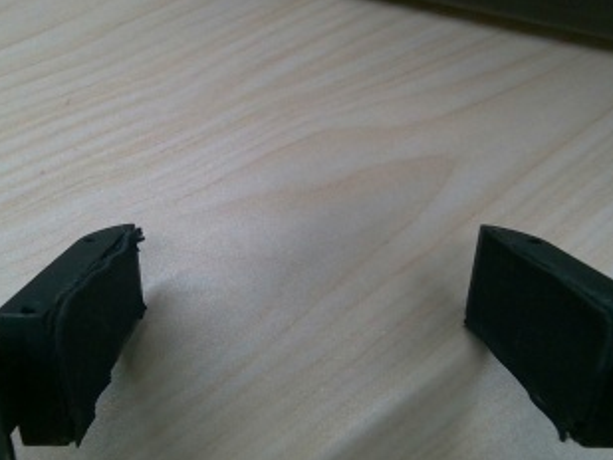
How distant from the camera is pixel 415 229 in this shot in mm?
116

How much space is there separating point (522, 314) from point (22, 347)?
7.9cm

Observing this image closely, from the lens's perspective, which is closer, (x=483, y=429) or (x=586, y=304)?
(x=586, y=304)

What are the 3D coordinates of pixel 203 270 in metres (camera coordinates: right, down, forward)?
(-0.026, 0.010, 0.106)

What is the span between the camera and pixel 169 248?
108mm

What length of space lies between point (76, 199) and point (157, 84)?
0.047 meters

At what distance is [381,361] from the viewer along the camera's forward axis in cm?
9.9

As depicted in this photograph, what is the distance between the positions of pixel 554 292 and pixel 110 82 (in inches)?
5.25

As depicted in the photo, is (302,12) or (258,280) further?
(302,12)

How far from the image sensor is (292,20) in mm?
153

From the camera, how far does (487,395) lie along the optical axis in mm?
97

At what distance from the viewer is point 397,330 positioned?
10.3 cm

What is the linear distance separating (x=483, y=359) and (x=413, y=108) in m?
0.076

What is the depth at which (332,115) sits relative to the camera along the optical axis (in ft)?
0.435

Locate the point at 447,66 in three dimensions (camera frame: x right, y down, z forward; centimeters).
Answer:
(4.6, -5.4, 14.6)

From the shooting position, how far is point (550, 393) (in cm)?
7.1

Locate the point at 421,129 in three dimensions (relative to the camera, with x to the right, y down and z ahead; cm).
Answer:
(3.4, -3.0, 13.2)

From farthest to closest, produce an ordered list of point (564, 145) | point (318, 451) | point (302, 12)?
point (302, 12) → point (564, 145) → point (318, 451)

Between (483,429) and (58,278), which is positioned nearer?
(58,278)

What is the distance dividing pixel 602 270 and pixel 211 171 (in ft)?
0.343

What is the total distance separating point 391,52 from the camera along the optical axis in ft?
0.485

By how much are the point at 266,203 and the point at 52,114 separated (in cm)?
7.4

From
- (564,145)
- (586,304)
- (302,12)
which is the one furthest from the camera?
(302,12)
